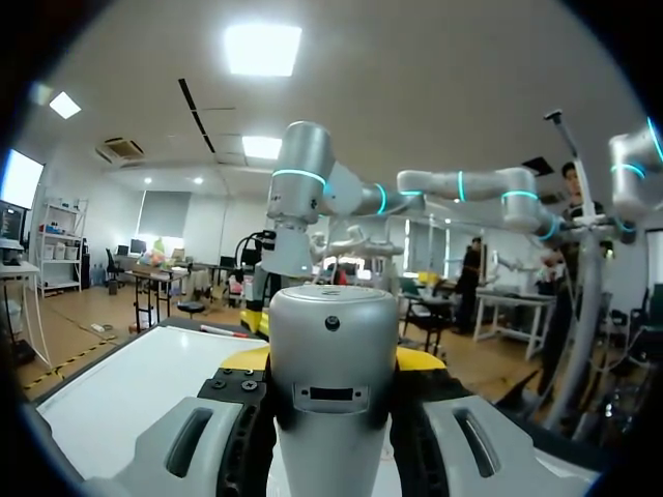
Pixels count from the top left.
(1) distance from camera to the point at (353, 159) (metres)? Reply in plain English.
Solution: The camera's distance to the point at (353, 159) comes out to 3.23 meters.
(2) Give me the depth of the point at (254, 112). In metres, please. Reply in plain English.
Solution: The range from the camera to the point at (254, 112) is 2.04 meters.
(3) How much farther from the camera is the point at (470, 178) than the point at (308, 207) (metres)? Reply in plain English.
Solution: Seen from the camera, the point at (470, 178) lies further off than the point at (308, 207) by about 0.21 meters.
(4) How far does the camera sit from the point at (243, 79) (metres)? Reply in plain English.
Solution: Seen from the camera, the point at (243, 79) lies at a depth of 1.47 meters.
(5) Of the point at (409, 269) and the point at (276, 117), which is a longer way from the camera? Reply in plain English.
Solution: Between the point at (409, 269) and the point at (276, 117), the one lying at greater depth is the point at (409, 269).
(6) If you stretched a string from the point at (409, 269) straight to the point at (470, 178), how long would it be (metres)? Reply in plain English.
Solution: The actual distance between the point at (409, 269) and the point at (470, 178) is close to 4.48 meters.
